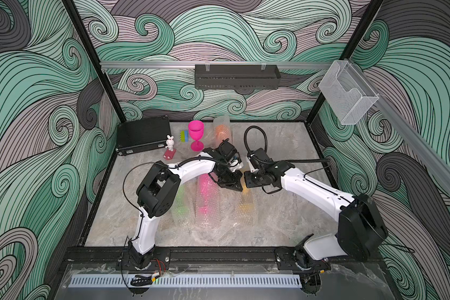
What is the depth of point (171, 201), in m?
0.531
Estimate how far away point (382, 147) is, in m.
0.763
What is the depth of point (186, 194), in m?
0.858
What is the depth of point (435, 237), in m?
0.585
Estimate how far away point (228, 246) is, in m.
0.784
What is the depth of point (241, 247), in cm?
78.5
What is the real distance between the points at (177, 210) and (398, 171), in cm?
82.5
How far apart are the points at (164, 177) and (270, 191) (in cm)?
39.5
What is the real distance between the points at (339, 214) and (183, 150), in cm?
80.0
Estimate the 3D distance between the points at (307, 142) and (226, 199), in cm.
60.4
